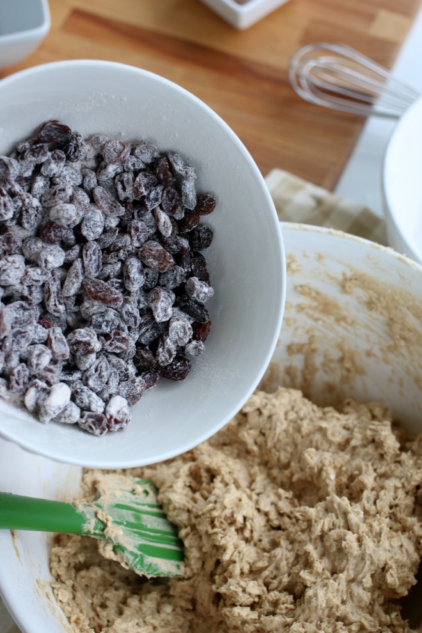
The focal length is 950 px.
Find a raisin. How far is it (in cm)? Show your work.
Position in the image: (117, 414)
Opposite edges: (116, 430), (118, 395)
Size in the image = √((118 − 116)² + (430 − 395)²) = 35 px
Physical size ≈ 1.5 cm
Depth = focal length × physical size ÷ size in the image = 950 × 1.5 ÷ 35 = 40.7 cm
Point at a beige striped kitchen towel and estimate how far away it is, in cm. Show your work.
Position in the image: (321, 207)
Opposite edges: (265, 181), (385, 234)
Size in the image = √((385 − 265)² + (234 − 181)²) = 131 px
Physical size ≈ 7.9 cm
Depth = focal length × physical size ÷ size in the image = 950 × 7.9 ÷ 131 = 57.3 cm
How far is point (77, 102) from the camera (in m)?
0.407
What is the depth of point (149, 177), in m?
0.418
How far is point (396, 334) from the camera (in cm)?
49.6
